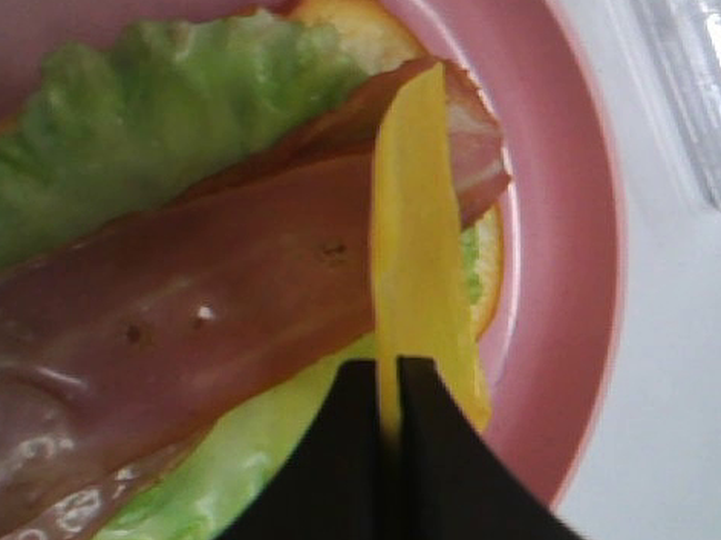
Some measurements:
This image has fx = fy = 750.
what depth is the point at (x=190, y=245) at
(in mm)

About 144 millimeters from the camera.

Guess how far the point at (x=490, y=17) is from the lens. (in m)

Approximately 0.179 meters.

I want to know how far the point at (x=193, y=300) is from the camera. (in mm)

Around 147 millimeters.

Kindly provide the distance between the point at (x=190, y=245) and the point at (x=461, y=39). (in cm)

Close to 8.7 centimeters.

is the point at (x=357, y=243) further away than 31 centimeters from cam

nope

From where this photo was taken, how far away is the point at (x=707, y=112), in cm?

Around 24.2 centimeters.

